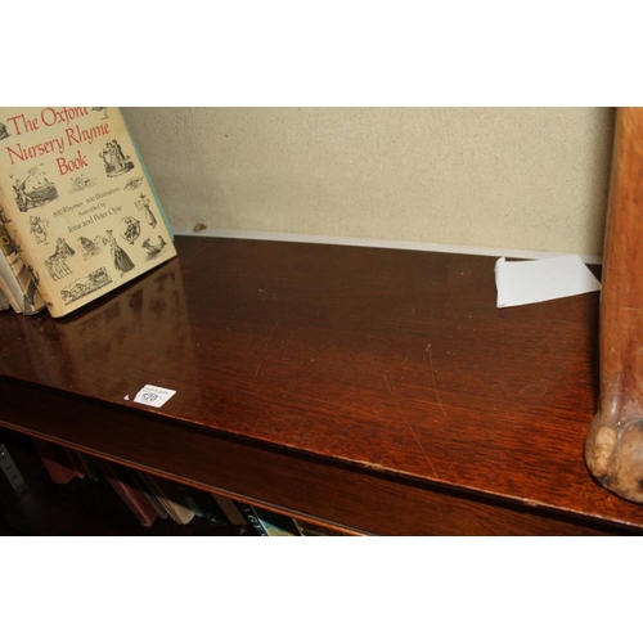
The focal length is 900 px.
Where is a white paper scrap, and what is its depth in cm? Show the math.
Location: (542, 279)
Edges: (495, 284), (593, 275)
Size in the image = √((593 − 495)² + (284 − 275)²) = 98 px
Actual size ≈ 12.5 cm
Depth = focal length × actual size / size in the image = 900 × 12.5 / 98 = 114.8 cm
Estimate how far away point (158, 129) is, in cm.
140.6
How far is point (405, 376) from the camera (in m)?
1.008
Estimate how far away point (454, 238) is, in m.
1.262
